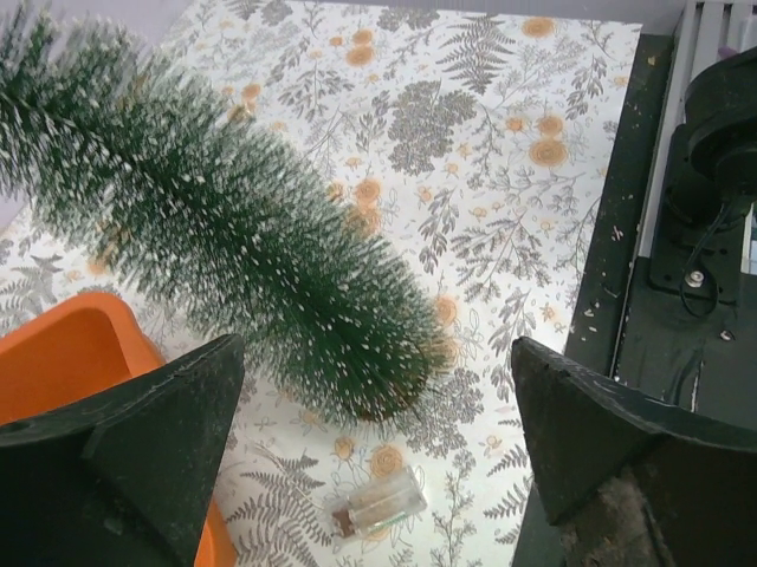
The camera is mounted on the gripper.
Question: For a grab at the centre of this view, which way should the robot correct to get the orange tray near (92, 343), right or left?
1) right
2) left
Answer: 2

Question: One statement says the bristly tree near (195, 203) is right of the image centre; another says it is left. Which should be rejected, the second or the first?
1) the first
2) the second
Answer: 1

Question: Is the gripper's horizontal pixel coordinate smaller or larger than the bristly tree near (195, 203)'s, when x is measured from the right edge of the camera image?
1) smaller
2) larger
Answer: 1

